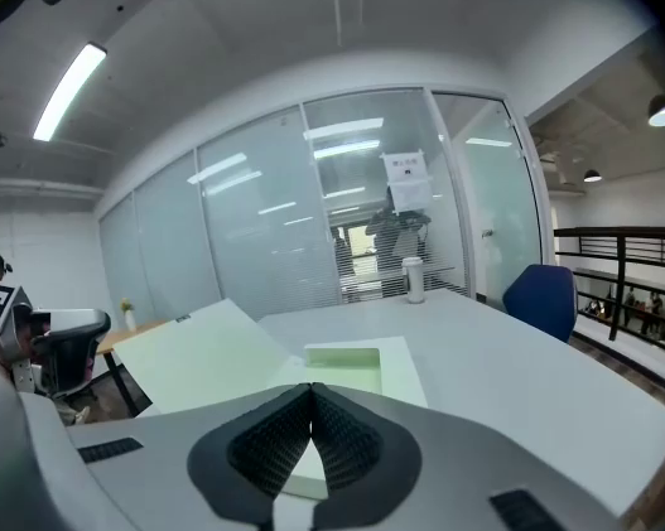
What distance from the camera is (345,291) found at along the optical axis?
4.840 feet

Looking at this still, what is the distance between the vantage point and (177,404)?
176mm

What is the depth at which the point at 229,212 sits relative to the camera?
4.873 ft

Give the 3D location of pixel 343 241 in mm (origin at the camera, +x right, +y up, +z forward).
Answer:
(87, 181, 1449)

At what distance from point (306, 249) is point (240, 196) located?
732 millimetres

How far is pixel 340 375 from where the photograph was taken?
0.369m

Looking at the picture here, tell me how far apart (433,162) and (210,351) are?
1783mm

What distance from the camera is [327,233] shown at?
4.758 ft

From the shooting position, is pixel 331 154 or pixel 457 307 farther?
pixel 331 154

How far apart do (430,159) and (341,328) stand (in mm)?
1484

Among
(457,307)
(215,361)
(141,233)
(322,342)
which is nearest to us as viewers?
(215,361)

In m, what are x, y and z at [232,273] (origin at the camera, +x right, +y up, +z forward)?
(-0.863, -0.052, 1.518)

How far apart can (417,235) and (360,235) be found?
0.433m

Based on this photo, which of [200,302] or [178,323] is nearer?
[178,323]

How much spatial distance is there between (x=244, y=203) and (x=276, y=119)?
0.793 meters

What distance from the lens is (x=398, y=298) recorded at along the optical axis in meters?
0.901

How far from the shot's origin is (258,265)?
1.500 metres

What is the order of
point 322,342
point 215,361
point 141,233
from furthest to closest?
point 141,233 > point 322,342 > point 215,361

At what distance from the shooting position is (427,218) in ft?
4.599

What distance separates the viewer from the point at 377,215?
1.420 m

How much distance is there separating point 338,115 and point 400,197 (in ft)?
2.740

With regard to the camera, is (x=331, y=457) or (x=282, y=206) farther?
(x=282, y=206)

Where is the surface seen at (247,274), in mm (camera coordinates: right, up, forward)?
(-713, -65, 1510)
